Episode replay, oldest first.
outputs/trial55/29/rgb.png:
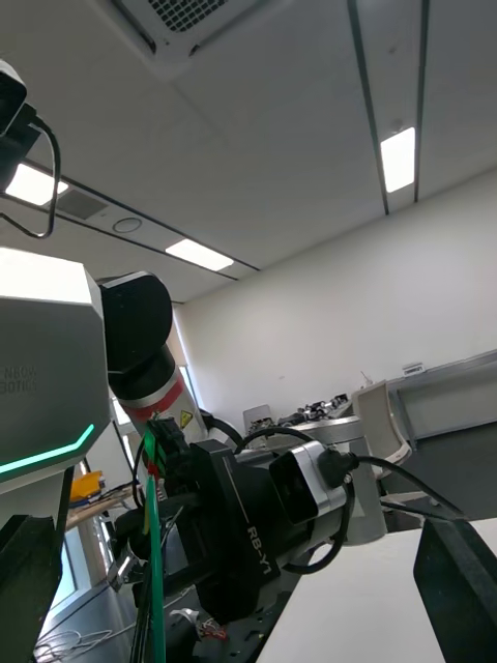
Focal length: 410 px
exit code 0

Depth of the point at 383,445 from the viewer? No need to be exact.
2.8 m

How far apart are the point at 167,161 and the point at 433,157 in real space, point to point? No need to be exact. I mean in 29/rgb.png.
2.5 m

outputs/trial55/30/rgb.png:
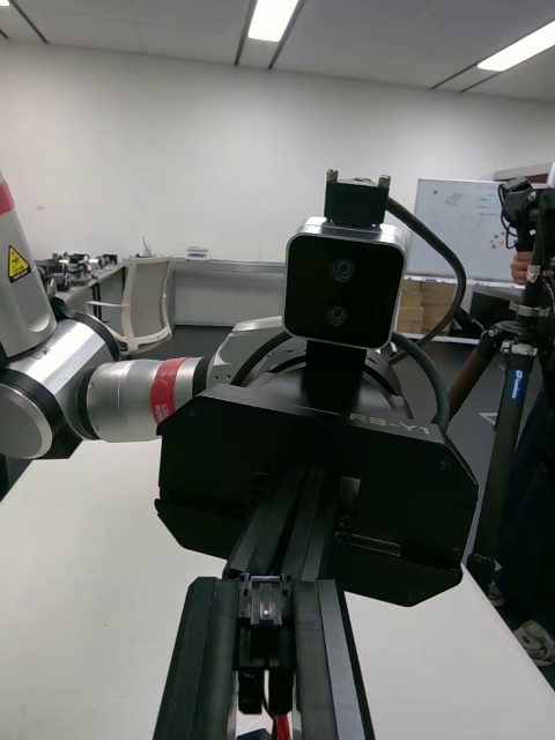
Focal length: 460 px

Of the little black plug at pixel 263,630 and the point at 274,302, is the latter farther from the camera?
Yep

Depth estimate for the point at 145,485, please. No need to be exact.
0.8 m

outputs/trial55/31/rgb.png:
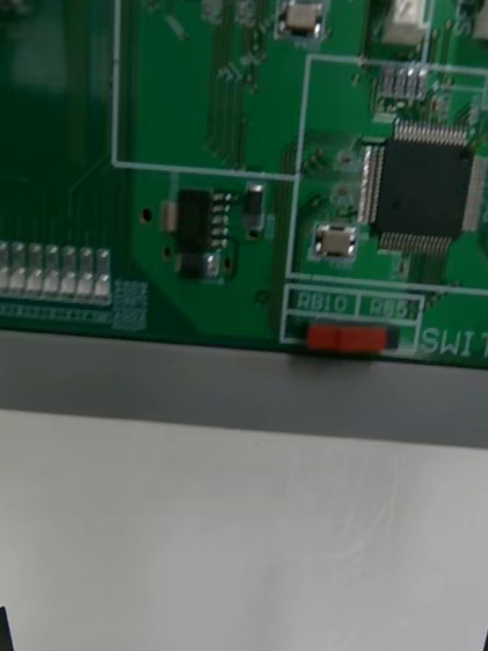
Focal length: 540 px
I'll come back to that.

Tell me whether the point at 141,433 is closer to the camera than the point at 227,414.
Nope

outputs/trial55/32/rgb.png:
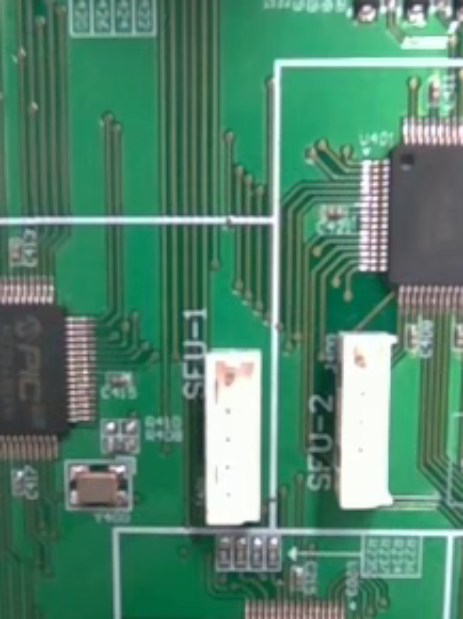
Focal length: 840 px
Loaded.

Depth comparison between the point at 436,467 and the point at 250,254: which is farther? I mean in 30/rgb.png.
The point at 250,254

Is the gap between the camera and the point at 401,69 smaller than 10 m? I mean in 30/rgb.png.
Yep

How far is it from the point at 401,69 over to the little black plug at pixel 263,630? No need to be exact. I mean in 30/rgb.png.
5.2 m

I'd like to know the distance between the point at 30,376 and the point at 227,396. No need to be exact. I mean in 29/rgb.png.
5.3 m

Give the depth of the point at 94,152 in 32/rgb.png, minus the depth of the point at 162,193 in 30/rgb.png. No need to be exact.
-4.4 m

